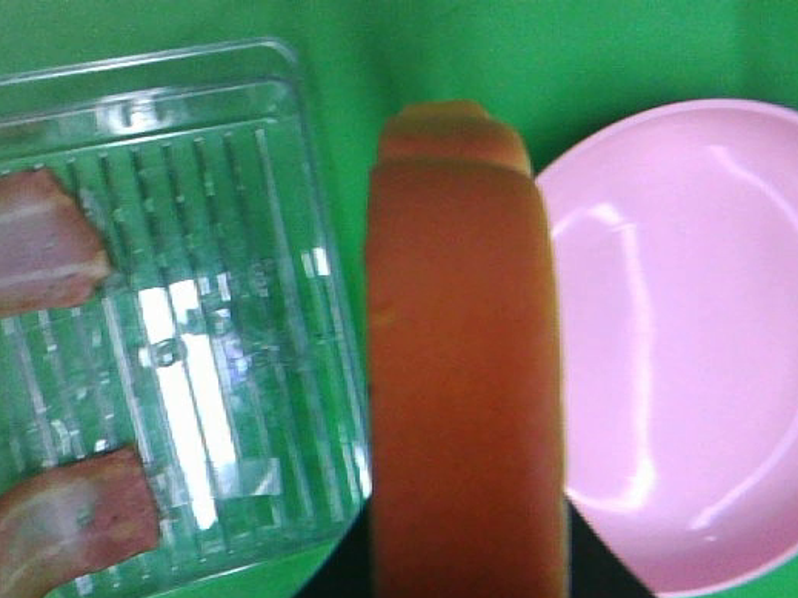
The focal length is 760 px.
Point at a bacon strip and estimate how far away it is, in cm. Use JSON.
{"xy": [39, 254], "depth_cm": 27.4}
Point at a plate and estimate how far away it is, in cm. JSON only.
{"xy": [735, 252], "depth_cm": 32.8}
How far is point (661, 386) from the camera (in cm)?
33.1
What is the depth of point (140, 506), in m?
0.293
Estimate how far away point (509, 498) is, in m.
0.067
